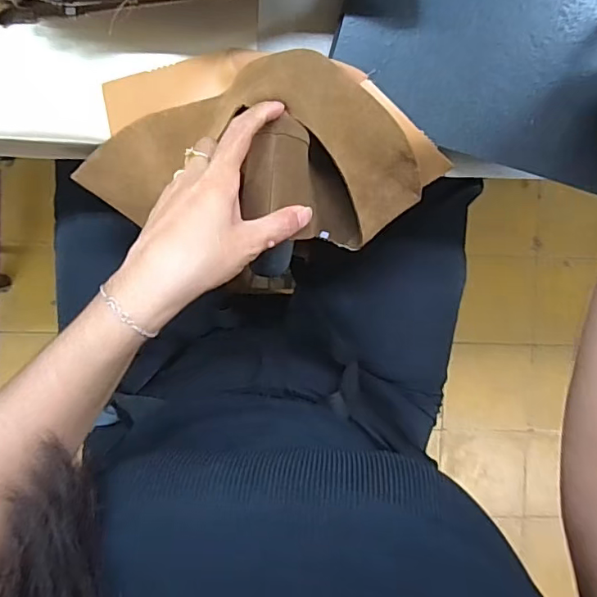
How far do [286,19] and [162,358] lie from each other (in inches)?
12.61

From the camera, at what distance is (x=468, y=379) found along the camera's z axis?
1296 mm

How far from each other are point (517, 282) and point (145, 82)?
1036 mm

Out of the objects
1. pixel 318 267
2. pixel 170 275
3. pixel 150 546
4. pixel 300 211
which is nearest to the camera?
pixel 150 546

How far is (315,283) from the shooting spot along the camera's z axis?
58.8cm

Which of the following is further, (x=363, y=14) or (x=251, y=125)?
(x=363, y=14)

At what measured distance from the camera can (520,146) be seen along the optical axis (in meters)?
0.393

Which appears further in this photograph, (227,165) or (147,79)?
(147,79)

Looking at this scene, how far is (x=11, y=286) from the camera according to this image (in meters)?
1.093

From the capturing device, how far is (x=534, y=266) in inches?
45.94

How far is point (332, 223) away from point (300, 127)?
11.3 centimetres

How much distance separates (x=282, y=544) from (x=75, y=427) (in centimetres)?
13.2

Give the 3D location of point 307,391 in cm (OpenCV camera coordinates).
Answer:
(0.5, 7.0, 45.1)

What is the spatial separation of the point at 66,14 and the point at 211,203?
0.214 metres

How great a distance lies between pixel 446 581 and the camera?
24.6cm

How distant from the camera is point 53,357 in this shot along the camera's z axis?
0.292 meters

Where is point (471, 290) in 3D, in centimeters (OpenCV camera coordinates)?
(40.2, -3.8, 126.7)

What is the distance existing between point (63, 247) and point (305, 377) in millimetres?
299

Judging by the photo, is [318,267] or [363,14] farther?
[318,267]

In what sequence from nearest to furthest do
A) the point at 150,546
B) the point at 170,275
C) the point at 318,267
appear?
the point at 150,546 < the point at 170,275 < the point at 318,267

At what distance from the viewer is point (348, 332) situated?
0.569 m

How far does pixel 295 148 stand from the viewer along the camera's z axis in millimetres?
341

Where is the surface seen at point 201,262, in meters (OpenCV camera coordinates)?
(-0.056, -0.023, 0.287)
